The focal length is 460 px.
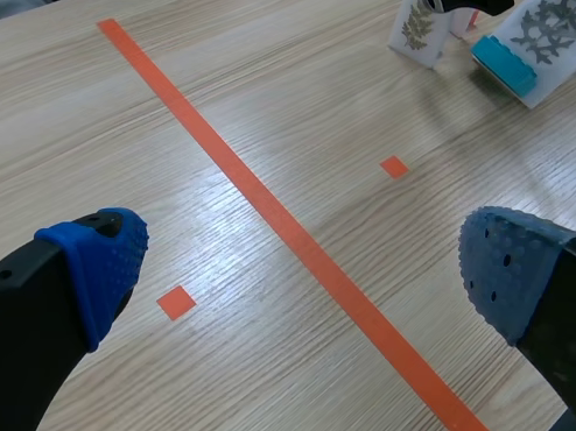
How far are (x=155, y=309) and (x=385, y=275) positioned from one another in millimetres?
168

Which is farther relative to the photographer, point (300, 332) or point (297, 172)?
point (297, 172)

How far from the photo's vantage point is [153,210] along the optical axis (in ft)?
1.178

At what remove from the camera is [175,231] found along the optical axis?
0.350 meters

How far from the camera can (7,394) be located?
0.074m

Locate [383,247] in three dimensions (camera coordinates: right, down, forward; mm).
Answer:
(73, 25, 358)

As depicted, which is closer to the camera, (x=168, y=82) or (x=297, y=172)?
(x=297, y=172)

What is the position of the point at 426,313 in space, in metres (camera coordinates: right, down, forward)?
(0.098, 0.070, 0.331)

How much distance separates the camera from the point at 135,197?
0.364m

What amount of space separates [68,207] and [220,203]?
12.0 centimetres

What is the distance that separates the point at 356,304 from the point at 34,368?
0.269 metres

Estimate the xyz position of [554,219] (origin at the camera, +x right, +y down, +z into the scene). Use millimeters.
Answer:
(221, 3, 388)

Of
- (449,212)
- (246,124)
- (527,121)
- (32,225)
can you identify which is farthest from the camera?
(527,121)

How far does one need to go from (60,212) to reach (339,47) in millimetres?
329

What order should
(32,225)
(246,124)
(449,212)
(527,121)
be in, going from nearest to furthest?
(32,225) < (449,212) < (246,124) < (527,121)

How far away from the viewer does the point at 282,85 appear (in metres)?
0.454

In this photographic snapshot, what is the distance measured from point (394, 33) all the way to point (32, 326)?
489mm

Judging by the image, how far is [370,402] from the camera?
29.3 cm

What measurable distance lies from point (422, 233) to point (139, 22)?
0.374 metres

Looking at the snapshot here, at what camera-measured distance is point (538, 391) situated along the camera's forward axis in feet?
1.005

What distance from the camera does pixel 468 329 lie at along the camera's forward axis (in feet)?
1.074

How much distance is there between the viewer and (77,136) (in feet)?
1.295

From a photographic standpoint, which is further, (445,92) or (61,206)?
(445,92)
